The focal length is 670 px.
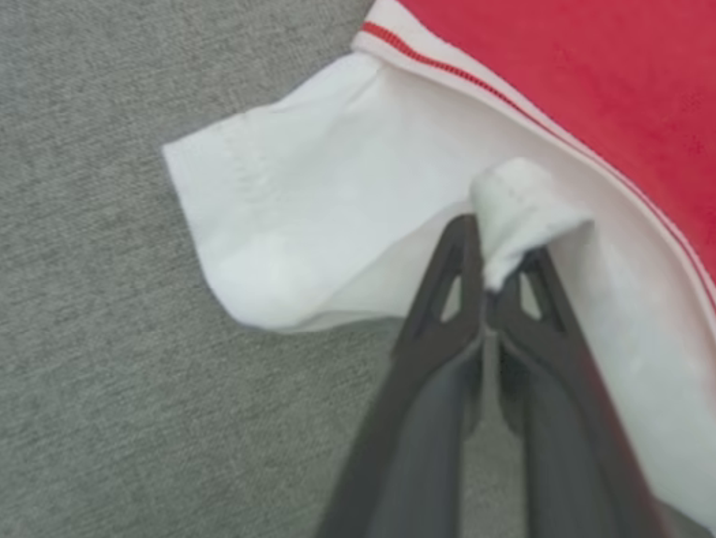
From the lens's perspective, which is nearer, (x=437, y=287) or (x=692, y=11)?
(x=437, y=287)

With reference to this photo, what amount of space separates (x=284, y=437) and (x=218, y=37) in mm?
96

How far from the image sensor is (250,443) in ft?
0.516

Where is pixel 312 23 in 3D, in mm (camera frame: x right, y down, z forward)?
(-11, -62, 165)

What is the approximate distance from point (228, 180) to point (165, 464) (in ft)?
0.207

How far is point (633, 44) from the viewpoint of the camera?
16.0 cm

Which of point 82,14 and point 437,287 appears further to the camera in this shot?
point 82,14

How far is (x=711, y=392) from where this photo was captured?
14.2cm

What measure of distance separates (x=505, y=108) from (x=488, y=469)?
8.4cm

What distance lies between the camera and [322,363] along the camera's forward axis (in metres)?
0.159

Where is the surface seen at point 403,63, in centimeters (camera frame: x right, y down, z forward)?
(1.0, -4.9, 15.3)

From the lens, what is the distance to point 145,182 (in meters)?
0.160

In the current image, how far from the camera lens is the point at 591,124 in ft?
0.514

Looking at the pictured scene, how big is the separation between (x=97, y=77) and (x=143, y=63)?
1.1cm

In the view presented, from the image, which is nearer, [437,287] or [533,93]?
[437,287]

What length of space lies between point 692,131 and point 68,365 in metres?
0.157

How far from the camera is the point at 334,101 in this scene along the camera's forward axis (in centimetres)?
15.6

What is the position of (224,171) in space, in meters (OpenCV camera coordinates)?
(-0.030, -0.022, 0.155)

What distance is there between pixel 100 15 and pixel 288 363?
3.74 inches

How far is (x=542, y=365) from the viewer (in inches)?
2.94

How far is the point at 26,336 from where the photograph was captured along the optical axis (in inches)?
6.19
